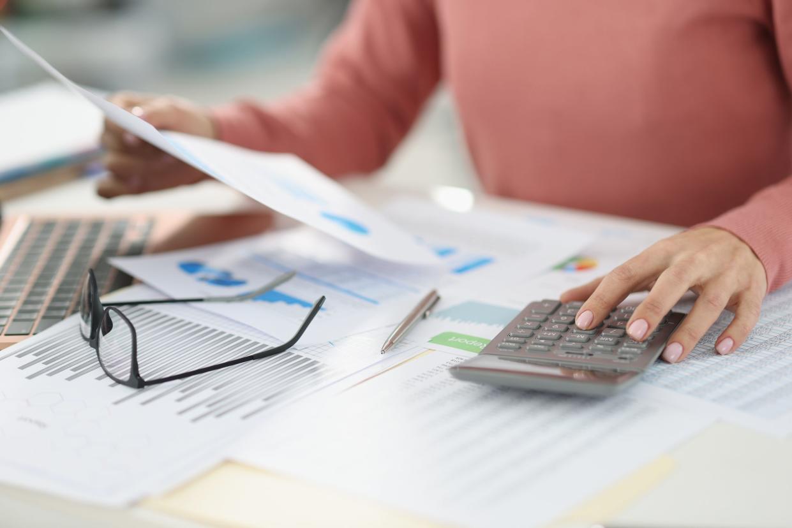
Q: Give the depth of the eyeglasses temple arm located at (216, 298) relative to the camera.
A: The eyeglasses temple arm located at (216, 298) sits 88.7 centimeters from the camera.
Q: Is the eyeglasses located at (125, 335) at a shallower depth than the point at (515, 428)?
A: No.
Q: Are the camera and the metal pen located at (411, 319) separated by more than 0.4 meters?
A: Yes.
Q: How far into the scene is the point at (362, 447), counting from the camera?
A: The point at (362, 447) appears at a camera distance of 69.4 centimeters.
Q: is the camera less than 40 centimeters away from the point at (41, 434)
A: No.
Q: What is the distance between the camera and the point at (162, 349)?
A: In this image, the depth of the point at (162, 349) is roughly 81.5 centimeters.
